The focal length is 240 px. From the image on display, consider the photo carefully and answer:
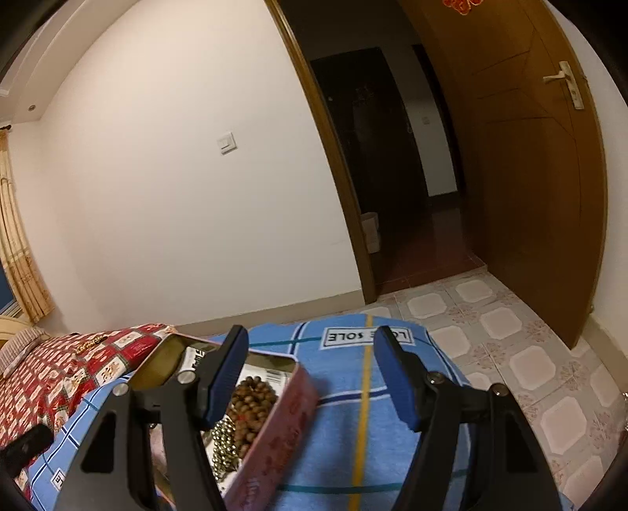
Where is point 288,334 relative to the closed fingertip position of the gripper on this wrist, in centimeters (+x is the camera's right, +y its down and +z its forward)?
(-2.2, 4.1, 14.2)

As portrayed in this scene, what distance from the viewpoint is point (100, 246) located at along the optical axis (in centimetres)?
133.4

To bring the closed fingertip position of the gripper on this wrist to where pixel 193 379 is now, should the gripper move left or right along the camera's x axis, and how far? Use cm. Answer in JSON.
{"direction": "left", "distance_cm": 4.0}

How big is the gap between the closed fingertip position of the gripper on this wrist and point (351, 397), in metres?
0.087

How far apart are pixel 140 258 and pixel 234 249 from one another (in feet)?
2.393

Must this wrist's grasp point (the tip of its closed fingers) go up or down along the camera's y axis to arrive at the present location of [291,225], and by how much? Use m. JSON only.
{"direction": "up", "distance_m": 0.253}

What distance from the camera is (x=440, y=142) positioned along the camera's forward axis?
227.0 cm

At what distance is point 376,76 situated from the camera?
2.006 meters

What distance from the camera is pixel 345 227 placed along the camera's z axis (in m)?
1.191

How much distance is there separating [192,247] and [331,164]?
2.932 feet

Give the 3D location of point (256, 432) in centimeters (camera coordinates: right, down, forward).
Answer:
(-3.6, 12.0, 14.4)

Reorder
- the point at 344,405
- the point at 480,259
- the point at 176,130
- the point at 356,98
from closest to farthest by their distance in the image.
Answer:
the point at 344,405, the point at 176,130, the point at 480,259, the point at 356,98

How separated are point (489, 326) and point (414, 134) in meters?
2.369

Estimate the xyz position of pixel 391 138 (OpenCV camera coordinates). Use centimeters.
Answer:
(96.8, -146.8, 231.8)

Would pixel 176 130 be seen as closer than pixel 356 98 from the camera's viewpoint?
Yes

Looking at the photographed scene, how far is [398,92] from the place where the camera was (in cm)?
207.2

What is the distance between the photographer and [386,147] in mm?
2365

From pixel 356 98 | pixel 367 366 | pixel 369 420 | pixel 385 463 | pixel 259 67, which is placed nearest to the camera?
pixel 385 463

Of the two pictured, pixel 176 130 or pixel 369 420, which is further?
pixel 176 130

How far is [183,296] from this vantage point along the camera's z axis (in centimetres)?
144.1

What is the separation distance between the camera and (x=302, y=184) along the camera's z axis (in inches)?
43.93

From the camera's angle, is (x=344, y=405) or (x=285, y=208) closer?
(x=344, y=405)

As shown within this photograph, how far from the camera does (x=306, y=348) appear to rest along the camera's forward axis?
0.240 meters

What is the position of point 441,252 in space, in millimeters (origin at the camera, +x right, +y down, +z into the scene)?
(985, -111, 1552)

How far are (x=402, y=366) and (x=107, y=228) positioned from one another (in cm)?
191.8

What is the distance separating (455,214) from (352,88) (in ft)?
5.851

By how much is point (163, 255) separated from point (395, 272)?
152.1cm
